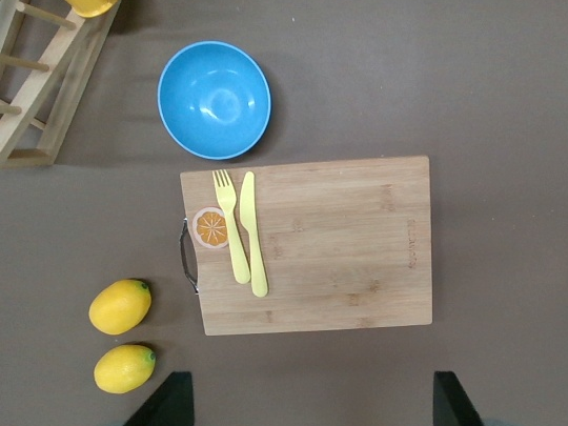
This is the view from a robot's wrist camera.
Any idea how wide the orange at pixel (x=208, y=226) is?
(A) 2.2 centimetres
(B) 4.5 centimetres
(C) 1.0 centimetres

(B)

i need the depth for the orange at pixel (x=208, y=226)
(A) 220.8 centimetres
(B) 110.3 centimetres
(C) 55.1 centimetres

(C)

